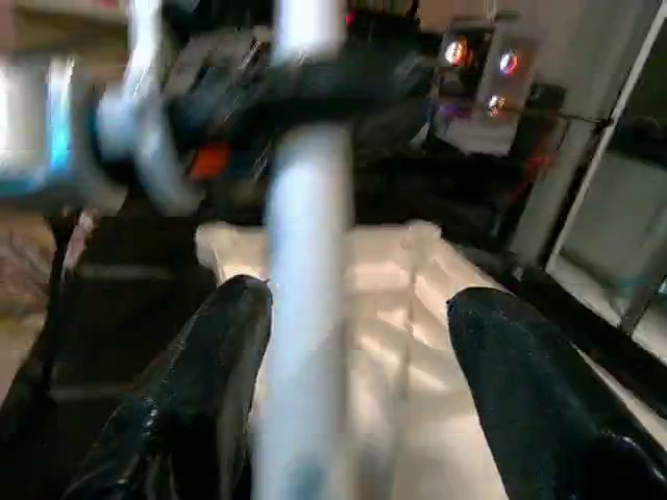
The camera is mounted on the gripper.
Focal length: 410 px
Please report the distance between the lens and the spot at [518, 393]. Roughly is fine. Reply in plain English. Estimated at 8 cm.
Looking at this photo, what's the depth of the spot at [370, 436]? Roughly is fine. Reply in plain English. Roughly 33 cm from the viewpoint.
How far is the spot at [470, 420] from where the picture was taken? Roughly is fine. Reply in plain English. 36 cm or so.
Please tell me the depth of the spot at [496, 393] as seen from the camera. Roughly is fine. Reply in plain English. That's 8 cm.
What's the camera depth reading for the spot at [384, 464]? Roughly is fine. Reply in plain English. Depth: 31 cm.
